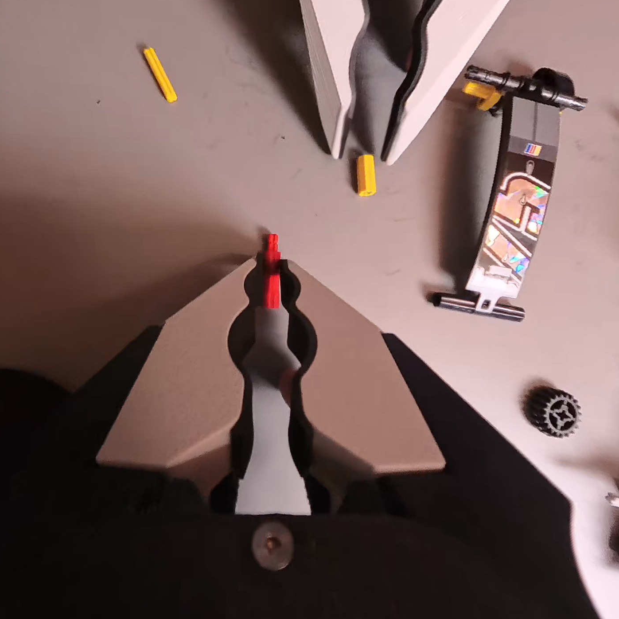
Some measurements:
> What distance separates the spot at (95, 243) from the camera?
14.0 centimeters
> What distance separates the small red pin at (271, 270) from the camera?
13.2 centimeters
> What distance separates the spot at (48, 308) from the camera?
13.6 centimeters
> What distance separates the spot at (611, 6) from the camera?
18.8 centimeters
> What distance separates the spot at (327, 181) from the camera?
16.0 centimeters
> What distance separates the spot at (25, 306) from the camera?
13.4 centimeters
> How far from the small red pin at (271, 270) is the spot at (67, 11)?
14.3 centimeters
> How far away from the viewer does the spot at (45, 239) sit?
13.6 centimeters
